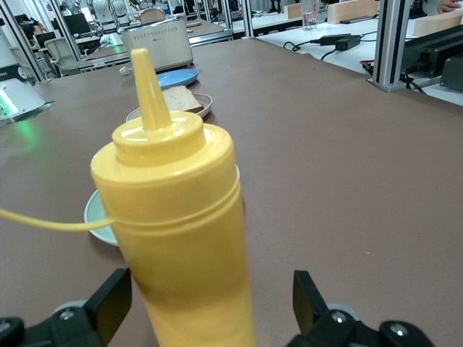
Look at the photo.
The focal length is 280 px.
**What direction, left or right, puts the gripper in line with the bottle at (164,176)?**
left

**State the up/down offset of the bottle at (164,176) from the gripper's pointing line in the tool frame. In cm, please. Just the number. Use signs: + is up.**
6.6

